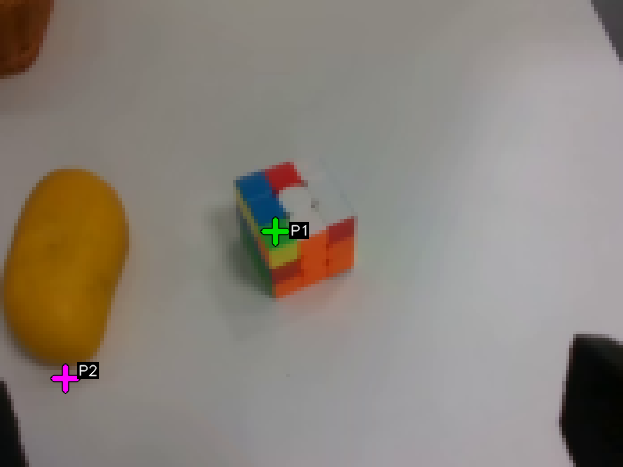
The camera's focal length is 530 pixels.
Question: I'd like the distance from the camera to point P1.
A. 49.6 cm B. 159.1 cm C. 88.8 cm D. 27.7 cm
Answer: D.

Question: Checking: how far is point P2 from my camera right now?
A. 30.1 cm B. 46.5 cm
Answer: A.

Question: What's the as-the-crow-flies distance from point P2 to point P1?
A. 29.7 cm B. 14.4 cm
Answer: B.

